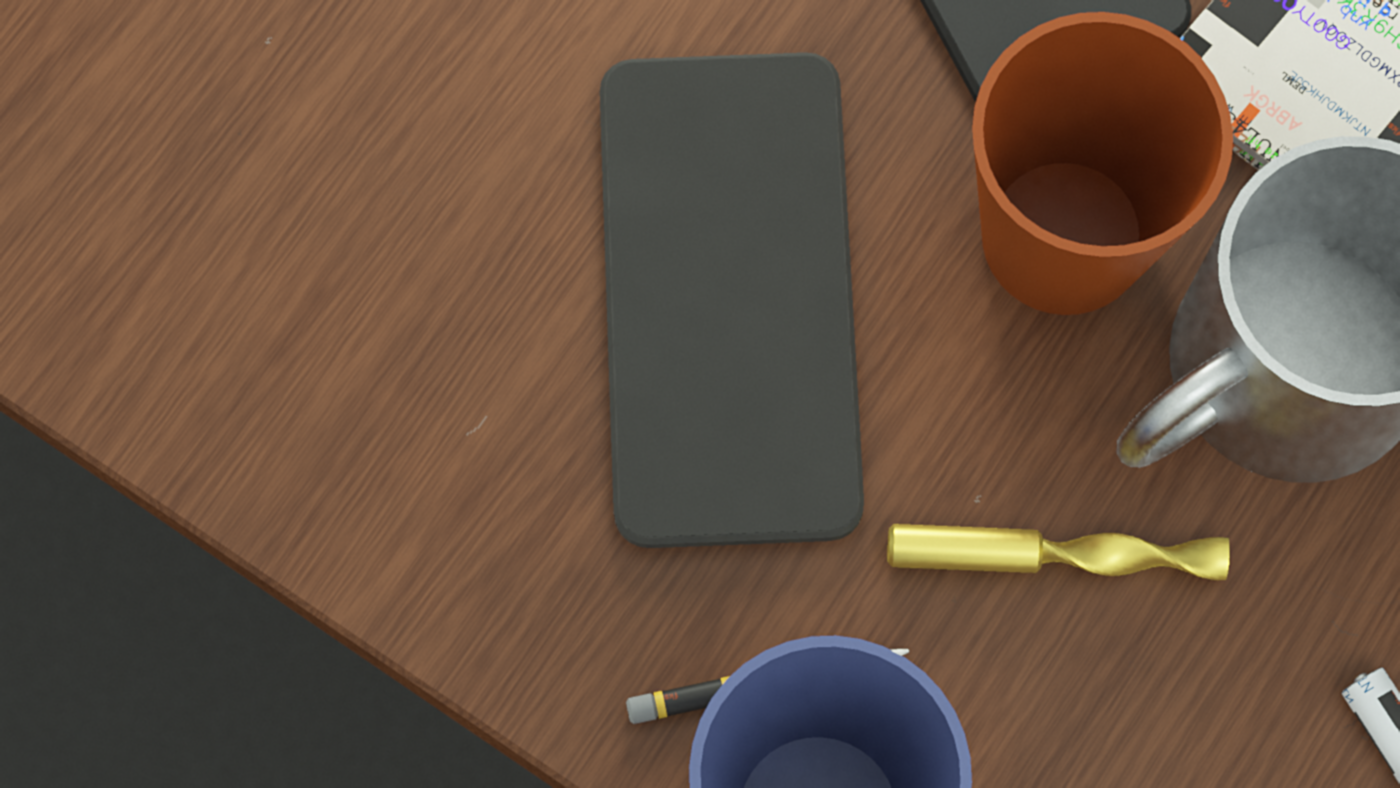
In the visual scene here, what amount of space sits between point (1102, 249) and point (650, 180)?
0.161 meters

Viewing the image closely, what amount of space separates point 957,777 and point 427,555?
0.192 meters

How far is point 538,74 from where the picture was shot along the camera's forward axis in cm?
93.5

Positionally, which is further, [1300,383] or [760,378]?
[760,378]

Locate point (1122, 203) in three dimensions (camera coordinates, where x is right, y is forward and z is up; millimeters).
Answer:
(132, 919, 60)

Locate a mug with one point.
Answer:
(1301, 314)

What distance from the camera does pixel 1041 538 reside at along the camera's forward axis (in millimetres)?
883

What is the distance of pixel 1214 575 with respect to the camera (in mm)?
884

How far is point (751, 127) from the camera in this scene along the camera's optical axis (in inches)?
36.29

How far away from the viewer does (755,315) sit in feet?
2.970

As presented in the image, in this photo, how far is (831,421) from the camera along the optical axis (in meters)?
0.896

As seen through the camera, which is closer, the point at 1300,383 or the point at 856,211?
the point at 1300,383

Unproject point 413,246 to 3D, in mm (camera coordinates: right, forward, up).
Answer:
(-90, 920, 46)

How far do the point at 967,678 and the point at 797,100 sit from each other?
189 mm

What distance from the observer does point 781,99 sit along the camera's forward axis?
0.924 metres

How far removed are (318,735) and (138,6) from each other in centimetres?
80.3

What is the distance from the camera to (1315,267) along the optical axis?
35.98 inches

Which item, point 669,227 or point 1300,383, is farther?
point 669,227
